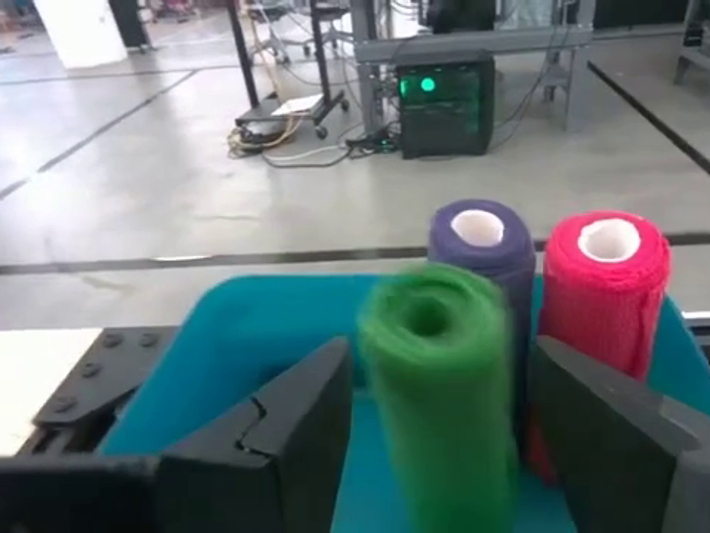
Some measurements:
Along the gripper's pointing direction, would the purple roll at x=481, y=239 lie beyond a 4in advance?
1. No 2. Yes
1
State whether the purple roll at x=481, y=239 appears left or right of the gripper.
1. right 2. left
1
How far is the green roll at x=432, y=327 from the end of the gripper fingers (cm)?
1.3cm
